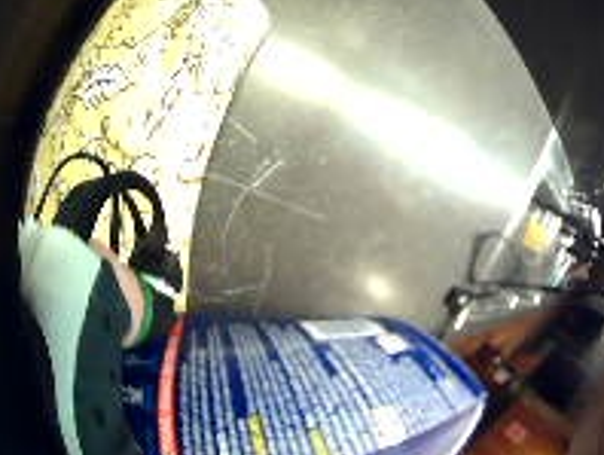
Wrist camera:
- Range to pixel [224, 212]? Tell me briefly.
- Somewhere near 9.1 inches.
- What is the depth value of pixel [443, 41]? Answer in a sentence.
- I'd estimate 7.7 inches.
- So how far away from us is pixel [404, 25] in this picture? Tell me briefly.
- Roughly 7.3 inches from the viewpoint.
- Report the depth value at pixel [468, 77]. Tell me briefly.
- Estimated at 8.5 inches.
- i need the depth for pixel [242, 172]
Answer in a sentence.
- It's about 8.7 inches away.
